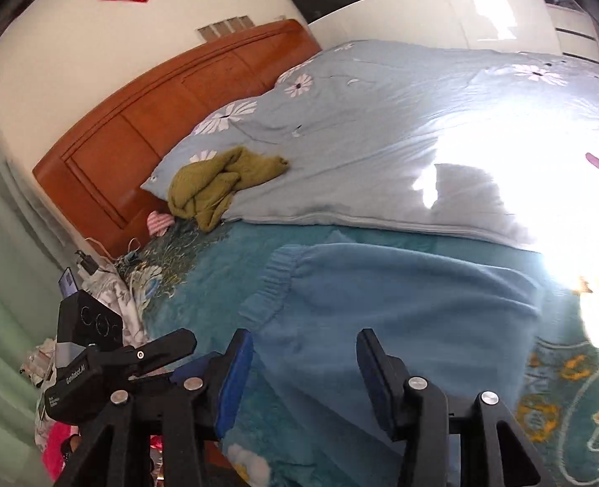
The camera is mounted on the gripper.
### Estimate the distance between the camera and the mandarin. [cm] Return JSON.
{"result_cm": null}

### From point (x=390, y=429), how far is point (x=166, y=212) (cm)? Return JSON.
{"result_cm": 95.9}

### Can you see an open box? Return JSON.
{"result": false}

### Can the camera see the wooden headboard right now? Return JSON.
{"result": true}

